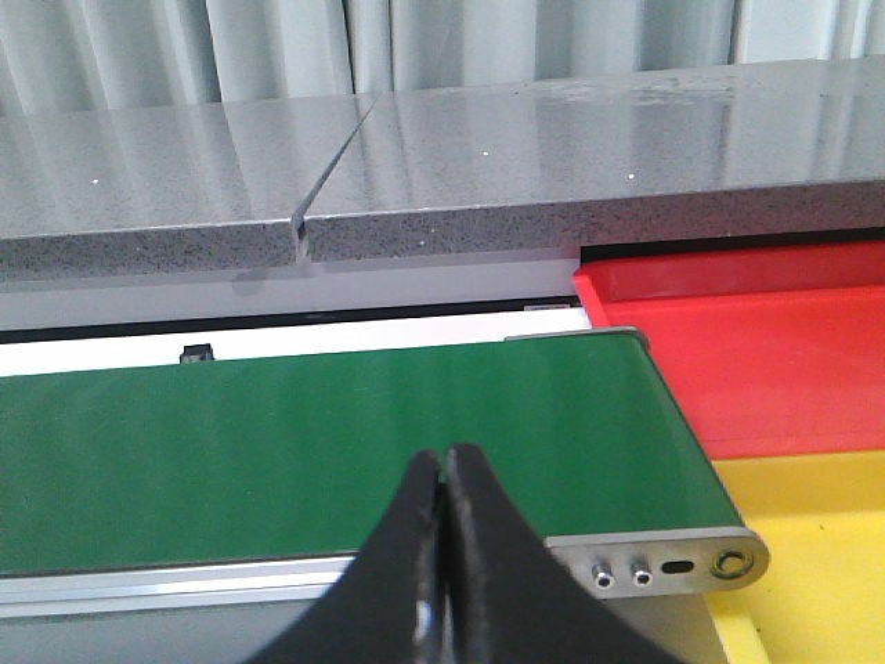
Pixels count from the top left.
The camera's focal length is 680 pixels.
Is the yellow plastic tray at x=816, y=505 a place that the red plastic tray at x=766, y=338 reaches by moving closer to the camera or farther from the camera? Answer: closer
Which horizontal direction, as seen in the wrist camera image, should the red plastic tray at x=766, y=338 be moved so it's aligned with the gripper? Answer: left
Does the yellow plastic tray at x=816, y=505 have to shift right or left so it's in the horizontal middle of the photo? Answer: left
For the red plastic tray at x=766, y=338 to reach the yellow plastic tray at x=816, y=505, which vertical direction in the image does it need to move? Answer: down
